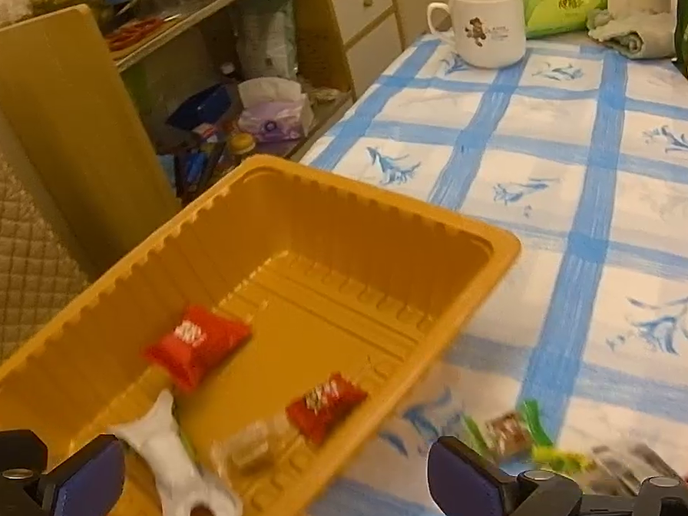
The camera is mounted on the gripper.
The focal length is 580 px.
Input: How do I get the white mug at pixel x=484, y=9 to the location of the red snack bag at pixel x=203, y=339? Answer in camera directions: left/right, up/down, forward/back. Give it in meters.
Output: Left by 0.260 metres, then down by 0.327 metres, then back by 0.151 metres.
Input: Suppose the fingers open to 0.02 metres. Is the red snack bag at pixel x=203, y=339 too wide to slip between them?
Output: Yes.
